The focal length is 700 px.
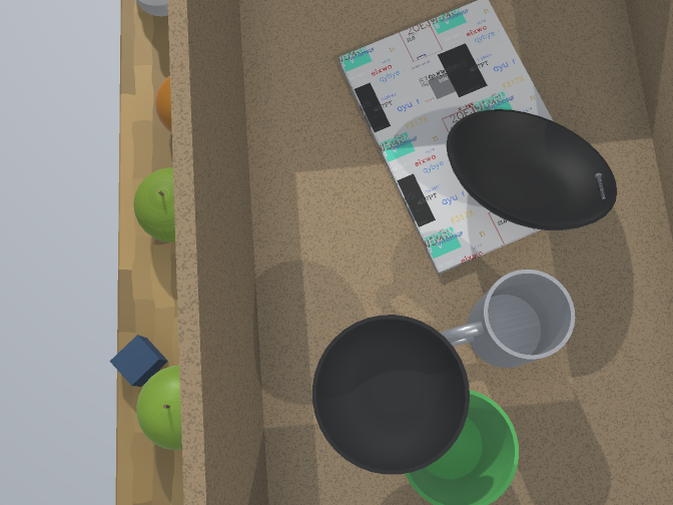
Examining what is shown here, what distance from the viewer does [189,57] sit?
449mm

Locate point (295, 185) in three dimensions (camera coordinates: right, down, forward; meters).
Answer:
(-0.038, -0.062, 0.652)

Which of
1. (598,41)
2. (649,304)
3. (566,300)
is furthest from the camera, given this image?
(598,41)

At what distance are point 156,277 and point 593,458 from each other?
0.412 meters

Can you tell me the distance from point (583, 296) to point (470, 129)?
17.8 centimetres

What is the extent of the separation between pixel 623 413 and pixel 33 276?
1.315 m

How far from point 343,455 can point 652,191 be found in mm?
370

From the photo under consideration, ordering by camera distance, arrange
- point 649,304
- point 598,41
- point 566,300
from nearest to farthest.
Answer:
1. point 566,300
2. point 649,304
3. point 598,41

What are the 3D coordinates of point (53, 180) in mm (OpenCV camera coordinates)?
(-637, -161, 1589)

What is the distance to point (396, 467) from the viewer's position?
49.8 cm

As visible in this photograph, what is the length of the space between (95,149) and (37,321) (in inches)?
15.78

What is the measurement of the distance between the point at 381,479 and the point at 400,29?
41.9 cm

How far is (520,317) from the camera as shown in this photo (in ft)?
2.000

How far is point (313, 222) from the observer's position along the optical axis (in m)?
0.643

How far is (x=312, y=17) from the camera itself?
27.18 inches

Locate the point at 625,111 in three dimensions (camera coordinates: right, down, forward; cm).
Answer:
(27.0, -13.2, 65.1)

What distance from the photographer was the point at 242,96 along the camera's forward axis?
0.662m

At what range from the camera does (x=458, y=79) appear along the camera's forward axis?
2.155 feet

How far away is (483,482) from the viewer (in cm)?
54.5

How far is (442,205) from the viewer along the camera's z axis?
2.068 feet

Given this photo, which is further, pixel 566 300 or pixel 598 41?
pixel 598 41
